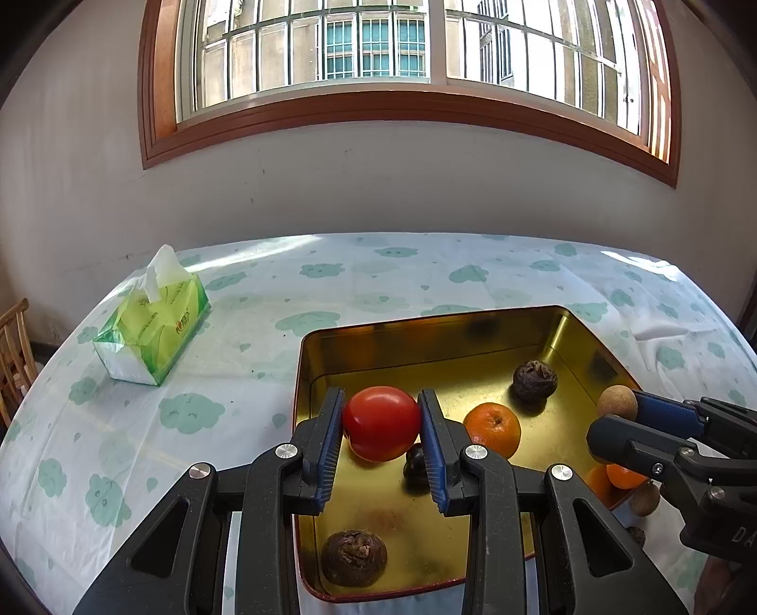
How wide must the gripper open to fit around the red tomato at (379, 417) in inches?
=> approximately 1.2 inches
Estimate the distance from the camera to the red tomato at (379, 417). (Unit: inches)
=> approximately 3.9 inches
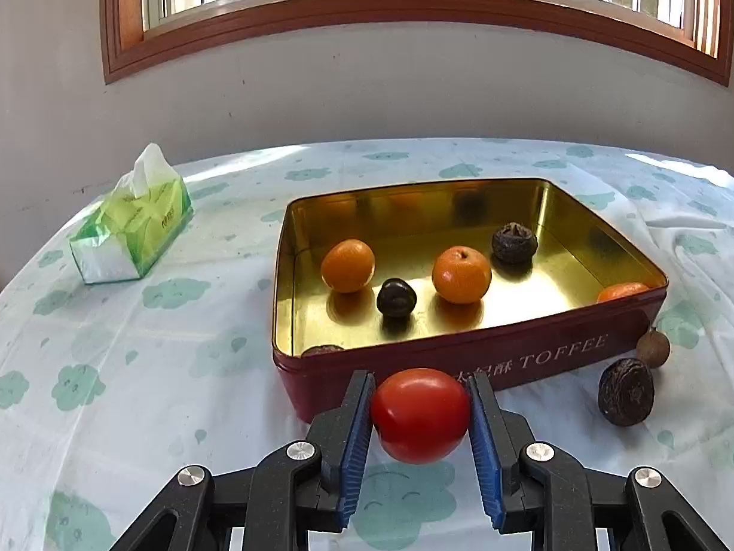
How wide must the gripper open to fit around the tomato at (418, 408) in inches?
=> approximately 1.1 inches
Estimate the distance from the camera to the wrinkled dark fruit at (627, 392). (Unit: inches)
=> approximately 6.4 inches
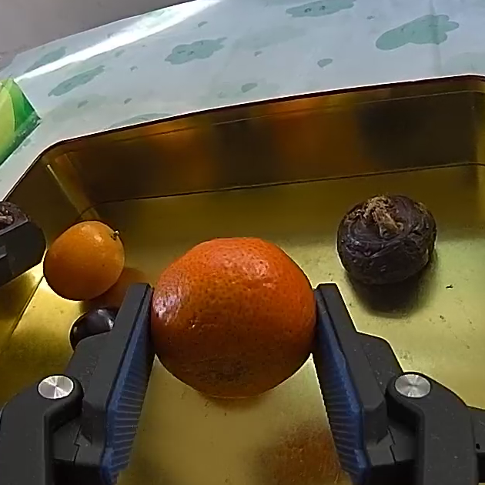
How wide must the gripper open to fit around the big orange at (233, 313) in inches?
=> approximately 1.5 inches
Estimate the distance from the camera to the wrinkled dark fruit at (387, 237). (Unit: inches)
=> approximately 6.3 inches
